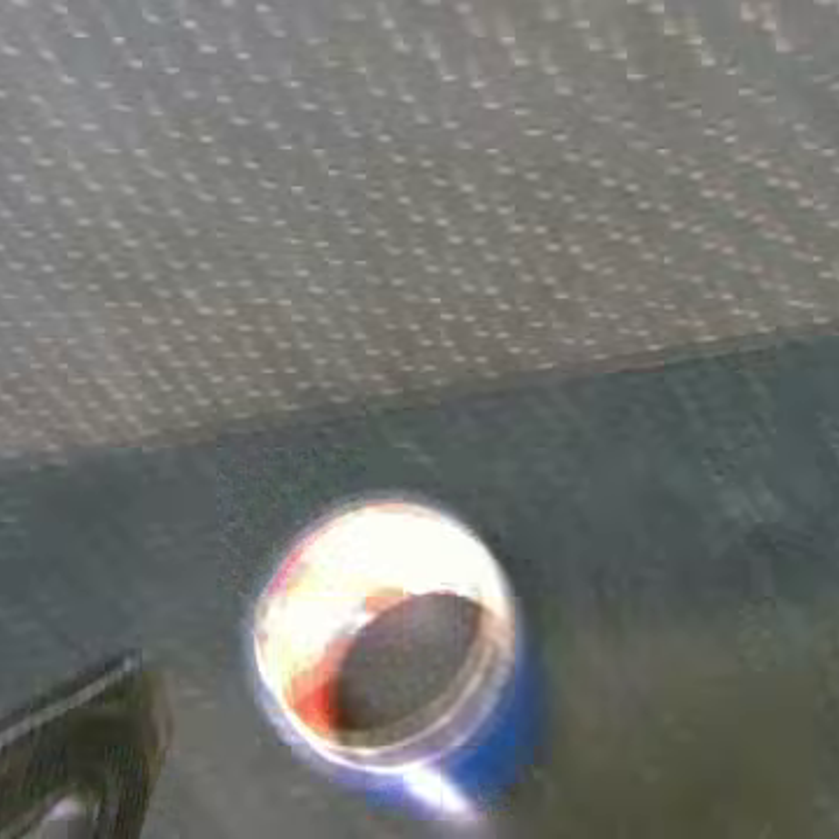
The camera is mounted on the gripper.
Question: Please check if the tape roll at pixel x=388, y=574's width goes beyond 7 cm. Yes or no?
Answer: yes

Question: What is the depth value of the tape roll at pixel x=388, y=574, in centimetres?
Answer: about 30.6 cm

